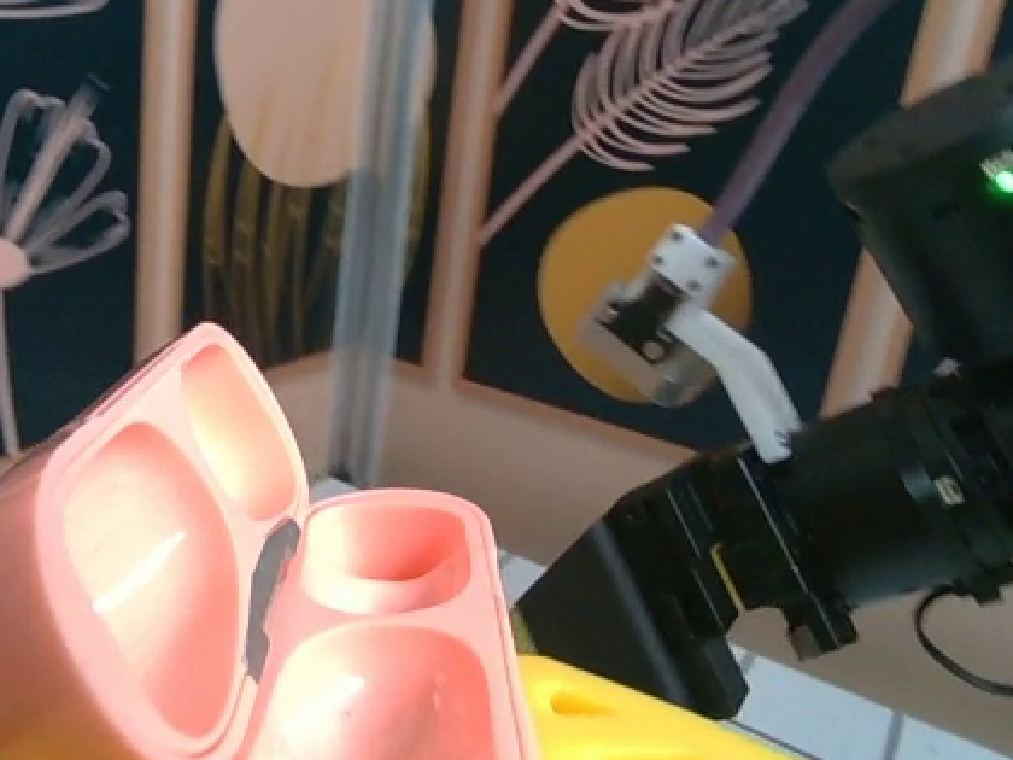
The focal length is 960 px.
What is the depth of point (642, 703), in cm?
7.9
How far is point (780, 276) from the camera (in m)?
0.718
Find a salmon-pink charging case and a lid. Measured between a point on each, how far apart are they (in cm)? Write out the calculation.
Salmon-pink charging case: pixel (350, 734), depth: about 7.0 cm
Lid: pixel (97, 642), depth: about 5.7 cm
Difference across the image: about 1.8 cm
Depth difference = 7.0 - 5.7 = 1.3 cm
Distance = sqrt(difference across the image^2 + depth difference^2) = sqrt(1.8^2 + 1.3^2) = 2.2 cm
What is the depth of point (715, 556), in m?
0.264
